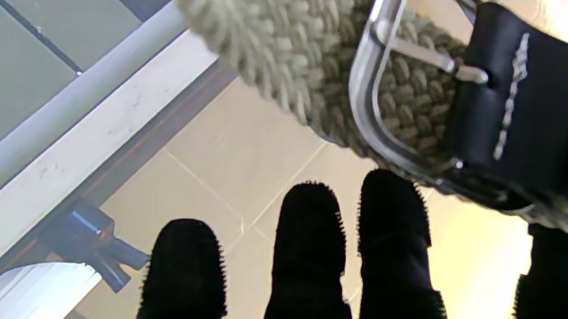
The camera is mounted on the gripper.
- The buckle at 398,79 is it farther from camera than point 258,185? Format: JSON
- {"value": false}
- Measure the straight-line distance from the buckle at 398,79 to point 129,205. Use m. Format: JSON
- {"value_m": 0.275}
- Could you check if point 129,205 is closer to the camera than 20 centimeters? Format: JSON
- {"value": false}
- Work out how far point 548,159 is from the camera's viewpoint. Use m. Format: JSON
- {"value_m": 0.081}
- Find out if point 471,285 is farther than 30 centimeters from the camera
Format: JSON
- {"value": true}
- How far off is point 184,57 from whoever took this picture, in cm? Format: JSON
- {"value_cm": 35.2}
